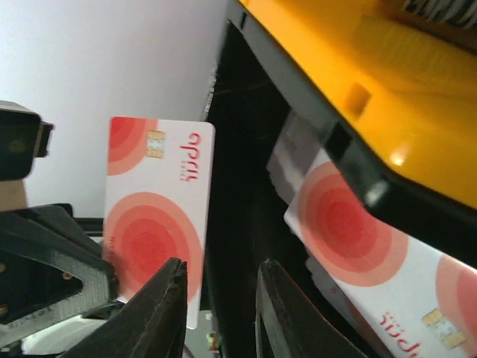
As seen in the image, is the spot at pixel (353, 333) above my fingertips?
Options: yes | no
no

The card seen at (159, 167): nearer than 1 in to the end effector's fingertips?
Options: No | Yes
No

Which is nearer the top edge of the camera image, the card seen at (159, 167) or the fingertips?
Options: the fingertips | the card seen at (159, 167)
the card seen at (159, 167)

